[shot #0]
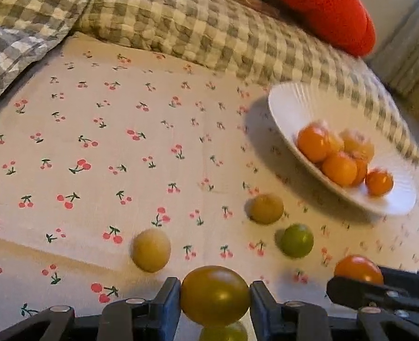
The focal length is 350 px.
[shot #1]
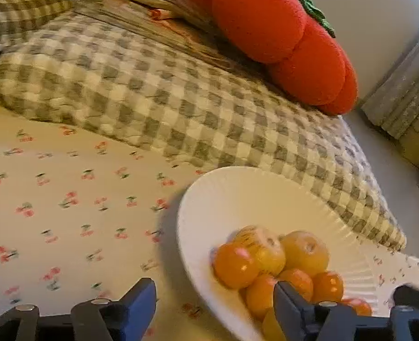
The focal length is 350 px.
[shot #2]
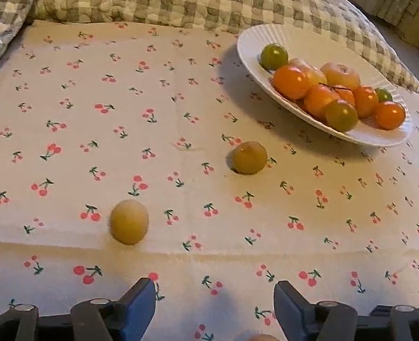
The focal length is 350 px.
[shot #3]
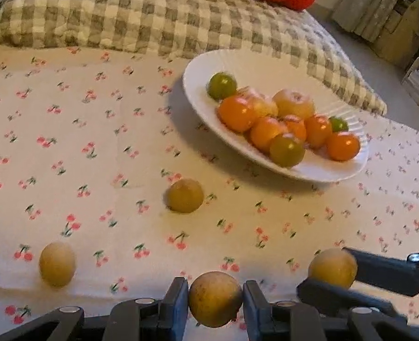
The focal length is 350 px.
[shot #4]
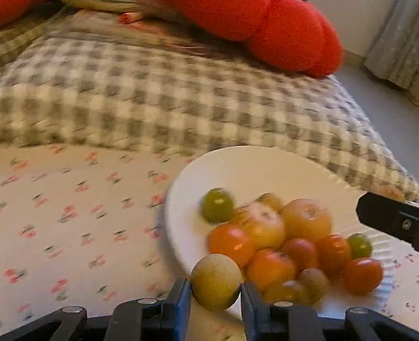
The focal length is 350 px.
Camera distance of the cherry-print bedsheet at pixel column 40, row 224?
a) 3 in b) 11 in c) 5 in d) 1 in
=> b)
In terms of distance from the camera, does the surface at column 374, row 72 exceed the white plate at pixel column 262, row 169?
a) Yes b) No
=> a)
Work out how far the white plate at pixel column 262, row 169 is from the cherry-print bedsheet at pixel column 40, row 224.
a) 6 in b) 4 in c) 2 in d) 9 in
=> d)
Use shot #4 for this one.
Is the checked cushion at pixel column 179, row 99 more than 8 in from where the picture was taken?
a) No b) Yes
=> b)
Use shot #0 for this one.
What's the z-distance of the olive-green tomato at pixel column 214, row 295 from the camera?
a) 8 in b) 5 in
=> b)
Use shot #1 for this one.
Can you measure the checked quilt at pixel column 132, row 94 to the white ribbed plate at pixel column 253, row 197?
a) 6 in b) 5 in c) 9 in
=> a)
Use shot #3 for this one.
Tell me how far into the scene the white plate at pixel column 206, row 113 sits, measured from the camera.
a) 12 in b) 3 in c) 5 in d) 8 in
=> a)
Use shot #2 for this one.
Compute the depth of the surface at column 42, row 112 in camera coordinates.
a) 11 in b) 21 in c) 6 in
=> a)
